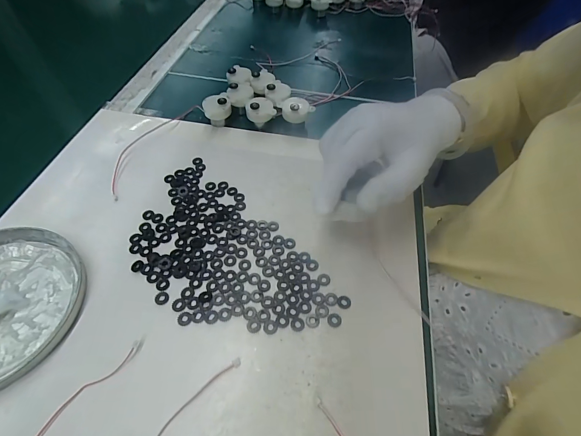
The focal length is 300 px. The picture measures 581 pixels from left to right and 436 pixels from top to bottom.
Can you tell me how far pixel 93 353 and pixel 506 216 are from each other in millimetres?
311

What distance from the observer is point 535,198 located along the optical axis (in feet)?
0.646

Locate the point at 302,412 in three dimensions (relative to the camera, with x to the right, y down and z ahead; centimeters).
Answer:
(0.8, 12.9, 20.1)

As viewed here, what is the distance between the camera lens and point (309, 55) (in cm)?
46.4

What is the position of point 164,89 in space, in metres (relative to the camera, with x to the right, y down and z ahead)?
(-0.169, -0.172, 0.404)

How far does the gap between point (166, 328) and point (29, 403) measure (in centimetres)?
9.2

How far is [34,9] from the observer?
0.798m

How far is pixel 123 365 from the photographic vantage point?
0.697ft

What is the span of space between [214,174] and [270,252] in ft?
0.363

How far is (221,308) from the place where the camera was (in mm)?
238

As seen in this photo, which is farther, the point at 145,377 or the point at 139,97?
the point at 139,97

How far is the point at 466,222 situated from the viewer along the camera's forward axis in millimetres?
262

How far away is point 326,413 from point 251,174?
0.728 feet

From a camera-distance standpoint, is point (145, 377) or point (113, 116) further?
point (113, 116)

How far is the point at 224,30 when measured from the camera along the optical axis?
0.495 metres

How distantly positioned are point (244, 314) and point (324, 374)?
7.3cm

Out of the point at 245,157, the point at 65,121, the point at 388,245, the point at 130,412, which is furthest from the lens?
the point at 65,121

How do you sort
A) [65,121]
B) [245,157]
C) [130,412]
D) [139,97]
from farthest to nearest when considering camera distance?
[65,121]
[139,97]
[245,157]
[130,412]

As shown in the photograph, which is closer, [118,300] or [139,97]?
[118,300]

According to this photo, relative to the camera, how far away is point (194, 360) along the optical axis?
8.55 inches

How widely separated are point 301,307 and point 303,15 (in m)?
0.529

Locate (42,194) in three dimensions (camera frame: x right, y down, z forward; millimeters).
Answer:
(-237, -23, 289)

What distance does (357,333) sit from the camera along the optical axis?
0.228 m
